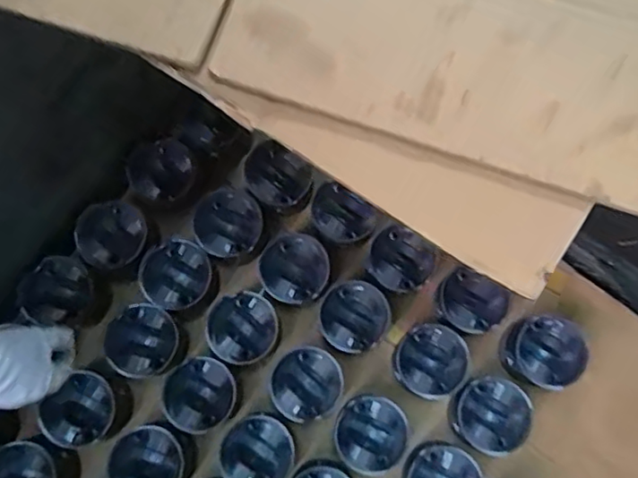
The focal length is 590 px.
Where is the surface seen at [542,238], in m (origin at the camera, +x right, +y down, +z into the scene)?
(0.134, 0.000, 0.351)

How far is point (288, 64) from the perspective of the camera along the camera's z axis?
371 mm

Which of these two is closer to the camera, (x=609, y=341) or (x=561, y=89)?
(x=561, y=89)

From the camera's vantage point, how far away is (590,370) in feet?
2.614

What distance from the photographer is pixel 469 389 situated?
2.373ft

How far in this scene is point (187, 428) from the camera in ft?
2.310

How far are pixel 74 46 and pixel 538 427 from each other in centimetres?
72.8

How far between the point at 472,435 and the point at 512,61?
0.494m

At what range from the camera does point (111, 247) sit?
0.772 m

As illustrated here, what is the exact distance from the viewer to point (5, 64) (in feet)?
1.680

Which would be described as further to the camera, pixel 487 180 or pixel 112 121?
pixel 112 121

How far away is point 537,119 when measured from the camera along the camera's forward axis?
368 mm

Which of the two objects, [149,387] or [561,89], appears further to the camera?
[149,387]

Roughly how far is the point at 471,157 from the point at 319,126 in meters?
0.096

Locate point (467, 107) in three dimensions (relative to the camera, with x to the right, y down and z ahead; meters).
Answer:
(0.093, -0.082, 0.367)

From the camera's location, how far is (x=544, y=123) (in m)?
0.368

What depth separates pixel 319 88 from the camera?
368 millimetres

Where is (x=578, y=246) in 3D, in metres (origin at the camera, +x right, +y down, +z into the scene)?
(0.361, 0.011, 0.813)

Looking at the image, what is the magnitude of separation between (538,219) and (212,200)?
1.647 feet

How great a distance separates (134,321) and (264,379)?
0.194m

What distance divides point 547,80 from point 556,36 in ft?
0.106
